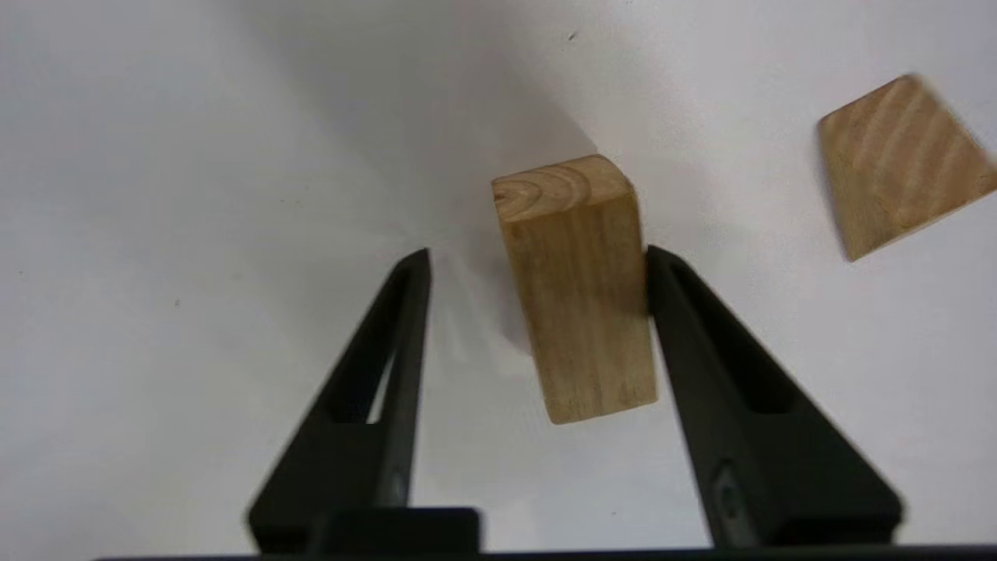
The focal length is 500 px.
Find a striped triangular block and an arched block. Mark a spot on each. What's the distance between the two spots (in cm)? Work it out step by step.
Striped triangular block: pixel (896, 164), depth ≈ 12.2 cm
Arched block: pixel (579, 296), depth ≈ 12.0 cm
Gap across the image ≈ 8.5 cm
Depth gap = 12.2 − 12.0 = 0.2 cm
Straight-line distance = √(gap across the image² + depth gap²) = √(8.5² + 0.2²) = 8.5 cm
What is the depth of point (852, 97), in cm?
12.8
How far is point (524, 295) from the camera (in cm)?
11.9
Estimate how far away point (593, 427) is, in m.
0.180
